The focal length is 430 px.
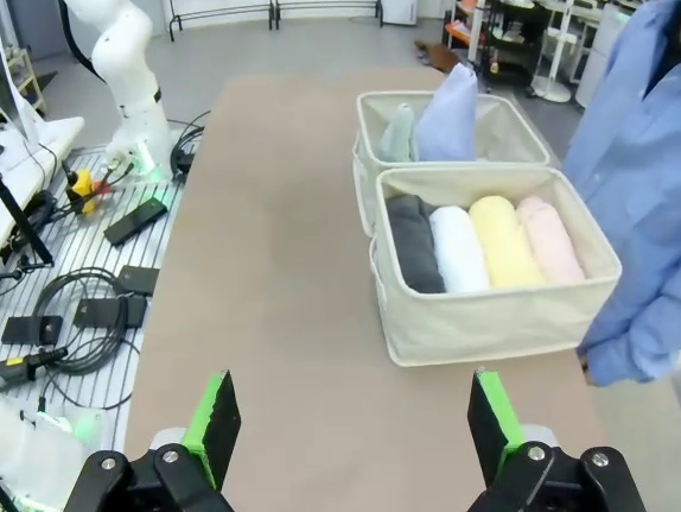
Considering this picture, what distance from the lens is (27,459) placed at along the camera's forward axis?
40.7 centimetres

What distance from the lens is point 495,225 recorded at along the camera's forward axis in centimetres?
57.3

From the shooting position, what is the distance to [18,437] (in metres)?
0.40

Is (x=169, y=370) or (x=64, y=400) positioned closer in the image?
(x=169, y=370)

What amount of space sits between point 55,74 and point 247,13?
2.10 metres

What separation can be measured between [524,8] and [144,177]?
298.4 cm

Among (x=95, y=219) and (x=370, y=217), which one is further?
(x=95, y=219)

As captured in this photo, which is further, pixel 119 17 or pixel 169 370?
pixel 119 17

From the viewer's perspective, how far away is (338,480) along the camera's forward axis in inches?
16.89

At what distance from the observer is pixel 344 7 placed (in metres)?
3.79

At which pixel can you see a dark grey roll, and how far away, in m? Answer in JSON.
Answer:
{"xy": [413, 244], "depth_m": 0.539}

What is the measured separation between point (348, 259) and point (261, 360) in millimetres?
202

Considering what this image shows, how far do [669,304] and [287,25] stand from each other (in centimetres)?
403.0

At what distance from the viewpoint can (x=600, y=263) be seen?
47.9cm

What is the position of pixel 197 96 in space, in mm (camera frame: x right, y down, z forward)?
(-987, -1101, 2735)

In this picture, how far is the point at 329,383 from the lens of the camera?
511 mm

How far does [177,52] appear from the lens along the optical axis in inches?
132.36

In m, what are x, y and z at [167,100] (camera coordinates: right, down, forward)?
(-1.213, -1.096, 2.735)
